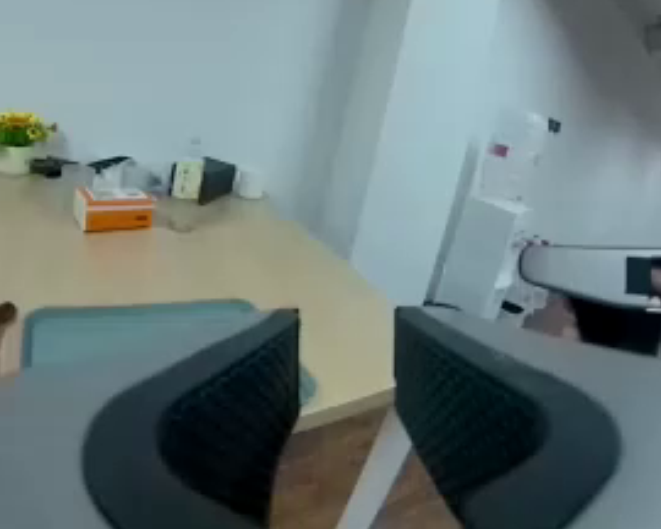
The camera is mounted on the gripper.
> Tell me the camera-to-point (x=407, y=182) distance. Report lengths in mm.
I'd say 1454 mm.
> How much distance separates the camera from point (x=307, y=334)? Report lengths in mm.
Looks like 629 mm.
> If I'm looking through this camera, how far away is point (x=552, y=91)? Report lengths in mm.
Somewhere near 1986 mm.
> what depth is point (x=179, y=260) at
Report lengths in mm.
Around 727 mm.
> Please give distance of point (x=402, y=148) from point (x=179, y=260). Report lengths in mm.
Straight line: 962 mm.
